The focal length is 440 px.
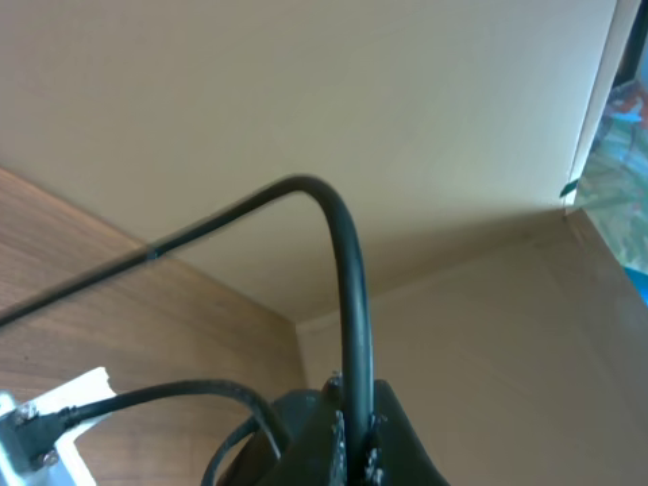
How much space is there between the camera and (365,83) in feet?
1.767

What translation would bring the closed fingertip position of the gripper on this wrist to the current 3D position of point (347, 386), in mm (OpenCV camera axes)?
(-3, -8, -15)

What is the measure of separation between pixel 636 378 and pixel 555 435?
19.6 centimetres

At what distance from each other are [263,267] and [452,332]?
457 mm

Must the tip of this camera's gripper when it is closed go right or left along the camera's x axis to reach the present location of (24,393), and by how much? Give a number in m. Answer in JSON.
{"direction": "left", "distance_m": 0.295}

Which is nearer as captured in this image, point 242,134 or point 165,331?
point 242,134

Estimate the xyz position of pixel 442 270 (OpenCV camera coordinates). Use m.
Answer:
(0.289, 0.068, 1.048)

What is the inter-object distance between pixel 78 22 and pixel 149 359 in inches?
16.26

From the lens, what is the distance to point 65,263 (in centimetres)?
54.9

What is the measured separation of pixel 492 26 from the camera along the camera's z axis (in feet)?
1.674

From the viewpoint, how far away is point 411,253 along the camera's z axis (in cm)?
95.2

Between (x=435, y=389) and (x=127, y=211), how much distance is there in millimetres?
714

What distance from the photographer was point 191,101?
505mm

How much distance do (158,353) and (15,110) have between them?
346 millimetres

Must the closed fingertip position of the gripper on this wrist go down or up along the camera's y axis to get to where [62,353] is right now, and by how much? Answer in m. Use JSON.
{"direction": "down", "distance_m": 0.086}

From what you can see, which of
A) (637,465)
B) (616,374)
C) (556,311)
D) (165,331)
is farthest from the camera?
(556,311)

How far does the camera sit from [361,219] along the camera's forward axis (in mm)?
798

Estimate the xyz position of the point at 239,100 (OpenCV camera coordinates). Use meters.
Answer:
(-0.097, -0.165, 0.517)

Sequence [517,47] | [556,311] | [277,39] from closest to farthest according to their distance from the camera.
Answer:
[277,39] < [517,47] < [556,311]

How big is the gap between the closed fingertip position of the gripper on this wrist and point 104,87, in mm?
479

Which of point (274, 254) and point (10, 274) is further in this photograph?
point (274, 254)

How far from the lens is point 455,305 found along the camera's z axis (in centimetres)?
100.4

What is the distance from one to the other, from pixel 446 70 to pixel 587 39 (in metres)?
0.207

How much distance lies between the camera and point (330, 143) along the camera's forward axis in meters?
0.613

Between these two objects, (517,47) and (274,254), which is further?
(274,254)

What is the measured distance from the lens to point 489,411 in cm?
89.4

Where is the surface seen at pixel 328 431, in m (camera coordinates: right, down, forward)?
(0.001, 0.029, 0.068)
